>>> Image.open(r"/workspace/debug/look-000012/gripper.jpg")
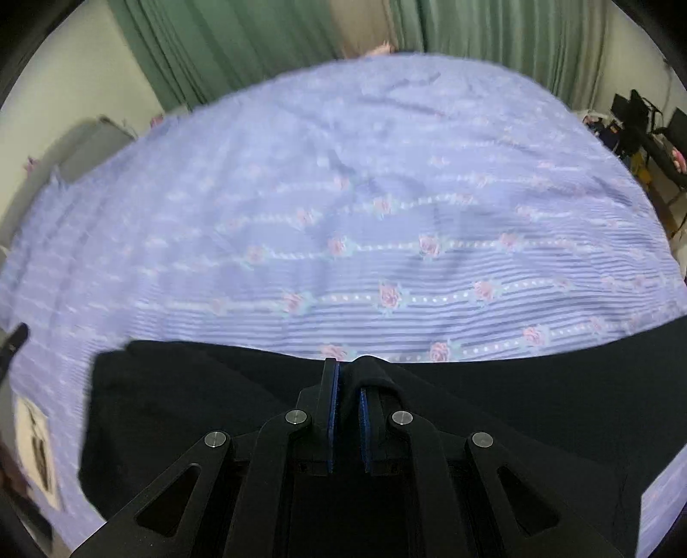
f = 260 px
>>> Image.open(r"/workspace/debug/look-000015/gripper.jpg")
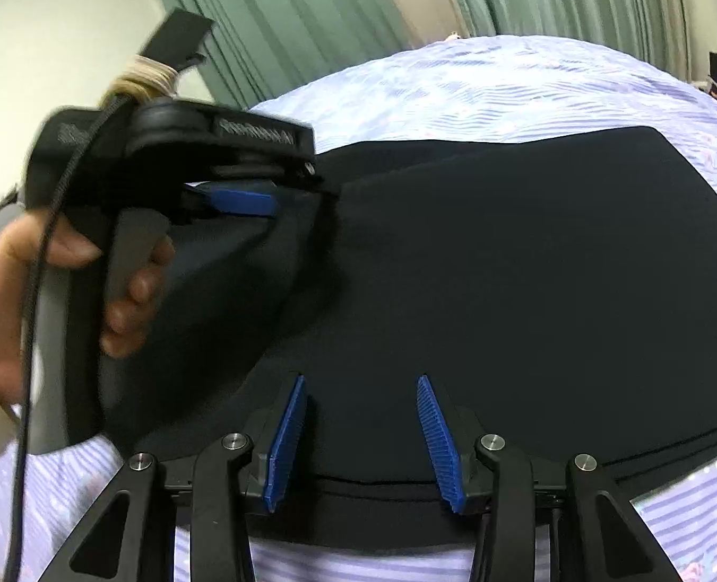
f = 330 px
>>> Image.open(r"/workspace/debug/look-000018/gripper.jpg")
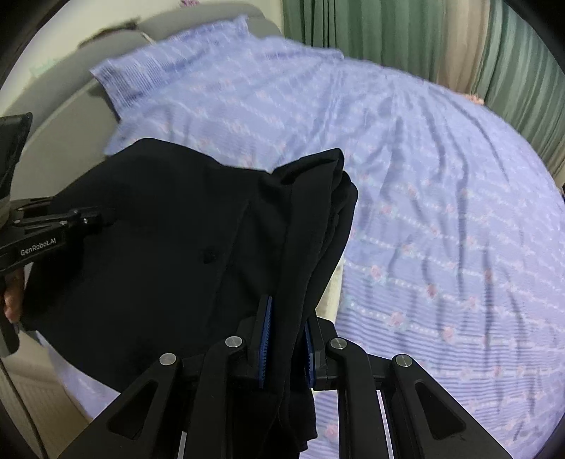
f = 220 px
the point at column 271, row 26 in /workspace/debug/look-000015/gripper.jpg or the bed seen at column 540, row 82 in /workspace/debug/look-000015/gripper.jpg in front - The bed seen at column 540, row 82 in /workspace/debug/look-000015/gripper.jpg.
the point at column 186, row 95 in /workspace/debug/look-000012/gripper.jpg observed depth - 107.9 centimeters.
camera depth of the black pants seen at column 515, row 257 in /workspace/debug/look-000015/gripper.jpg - 13.0 centimeters.
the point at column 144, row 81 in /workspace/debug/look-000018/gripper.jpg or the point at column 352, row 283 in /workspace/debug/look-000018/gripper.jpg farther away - The point at column 144, row 81 in /workspace/debug/look-000018/gripper.jpg.
